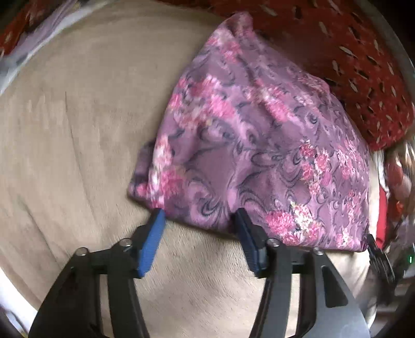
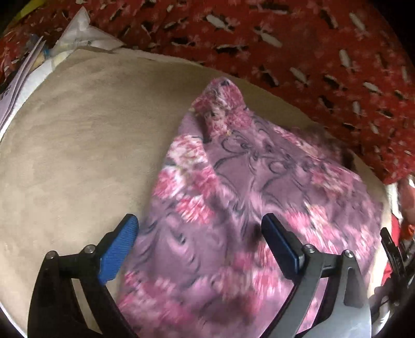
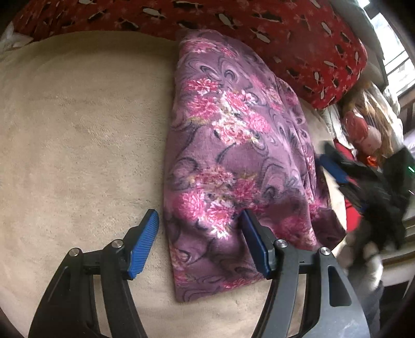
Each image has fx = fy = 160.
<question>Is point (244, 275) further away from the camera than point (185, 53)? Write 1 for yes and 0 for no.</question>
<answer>0</answer>
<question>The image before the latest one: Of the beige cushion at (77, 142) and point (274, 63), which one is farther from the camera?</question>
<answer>The more distant is point (274, 63).</answer>
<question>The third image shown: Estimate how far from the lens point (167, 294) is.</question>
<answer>Maybe 96 millimetres.</answer>
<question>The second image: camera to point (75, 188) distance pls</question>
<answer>Estimated at 102 millimetres.</answer>
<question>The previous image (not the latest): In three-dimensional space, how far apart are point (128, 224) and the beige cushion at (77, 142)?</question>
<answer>About 97 millimetres apart.</answer>
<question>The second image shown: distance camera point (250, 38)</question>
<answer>Looks like 173 millimetres.</answer>
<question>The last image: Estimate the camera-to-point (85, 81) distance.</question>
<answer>About 117 millimetres from the camera.</answer>
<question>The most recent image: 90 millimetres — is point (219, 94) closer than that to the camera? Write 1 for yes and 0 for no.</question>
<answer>0</answer>
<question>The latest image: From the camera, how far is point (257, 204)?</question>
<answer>The camera is 119 millimetres from point (257, 204).</answer>
